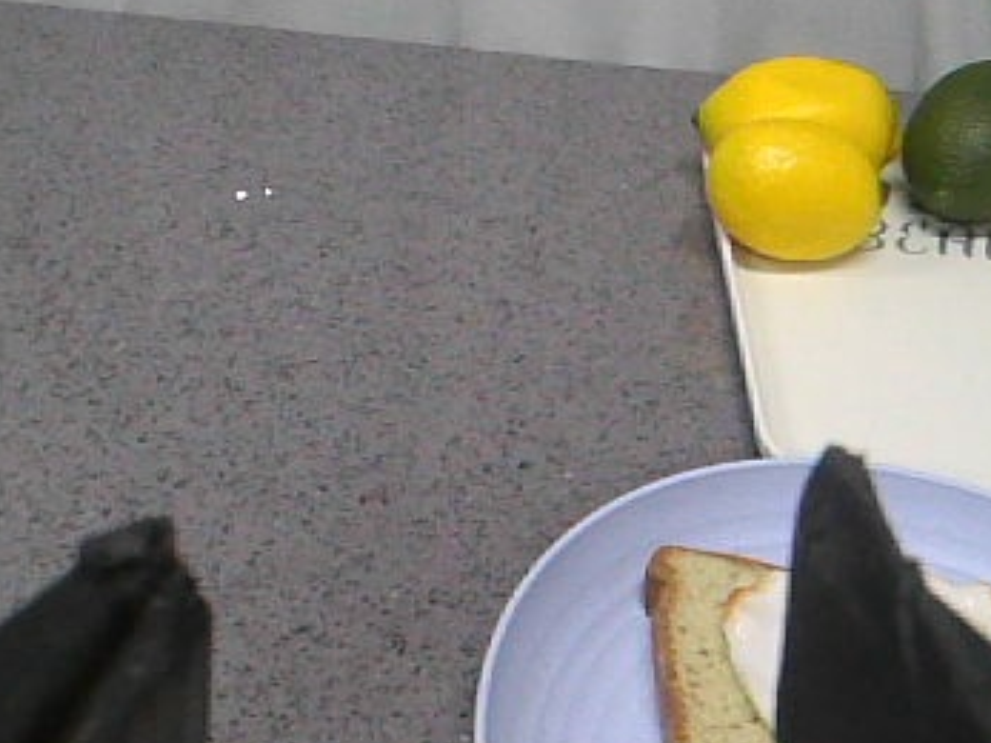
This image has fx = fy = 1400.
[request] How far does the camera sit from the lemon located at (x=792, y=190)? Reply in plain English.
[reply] About 566 mm.
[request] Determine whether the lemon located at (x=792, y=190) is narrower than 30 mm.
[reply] No
